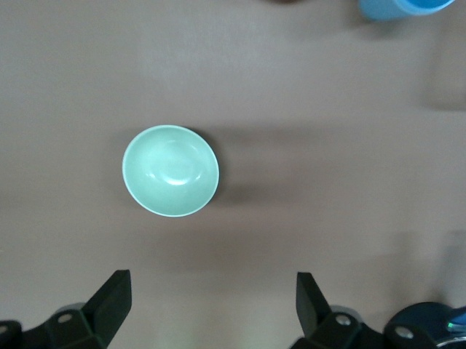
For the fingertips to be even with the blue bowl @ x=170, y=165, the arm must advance 281mm.
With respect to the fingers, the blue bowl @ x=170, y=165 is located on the left.
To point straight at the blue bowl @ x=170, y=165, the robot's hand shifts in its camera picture up.
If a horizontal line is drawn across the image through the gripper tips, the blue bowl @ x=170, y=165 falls above it.
